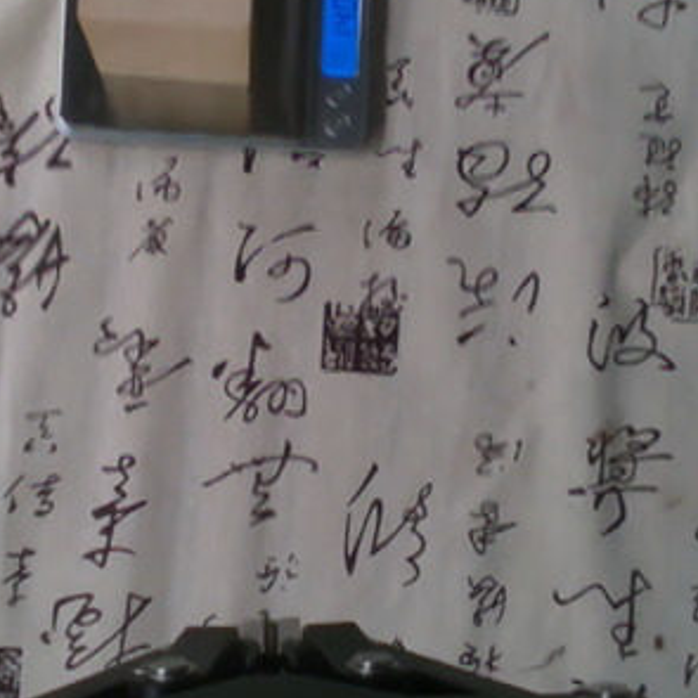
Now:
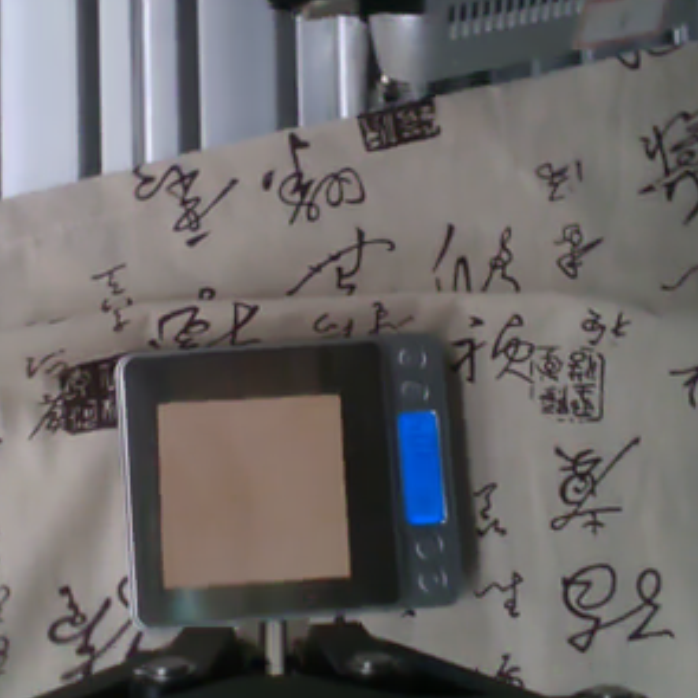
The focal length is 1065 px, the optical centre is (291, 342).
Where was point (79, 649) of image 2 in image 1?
[4, 152]
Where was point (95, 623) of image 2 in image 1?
[22, 132]
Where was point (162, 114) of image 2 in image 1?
out of view
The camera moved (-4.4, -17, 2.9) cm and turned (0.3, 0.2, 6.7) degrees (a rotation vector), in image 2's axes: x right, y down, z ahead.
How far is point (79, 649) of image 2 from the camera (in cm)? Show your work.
In image 1: (4, 152)
Lens distortion: small
Without the rotation = (4, 152) rotated by (-0.3, -0.2, -6.7) degrees = (-20, 193)
Disparity in y = 193 − 649 = -456 px
Pixels from centre = 193 − 342 = -149 px
Depth = (focal length × move down − pixels from centre × move ahead) ÷ disparity = (1065 × (-17) − (-149) × 2.9) ÷ (-456) = (-18105 − (-432.1)) ÷ (-456) = -17672.9 ÷ (-456) = 38.8 cm
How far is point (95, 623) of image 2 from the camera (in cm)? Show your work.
In image 1: (22, 132)
Lens distortion: small
Without the rotation = (22, 132) rotated by (-0.3, -0.2, -6.7) degrees = (-4, 171)
Disparity in y = 171 − 623 = -452 px
Pixels from centre = 171 − 342 = -171 px
Depth = (focal length × move down − pixels from centre × move ahead) ÷ disparity = (1065 × (-17) − (-171) × 2.9) ÷ (-452) = (-18105 − (-495.9)) ÷ (-452) = -17609.1 ÷ (-452) = 39.0 cm
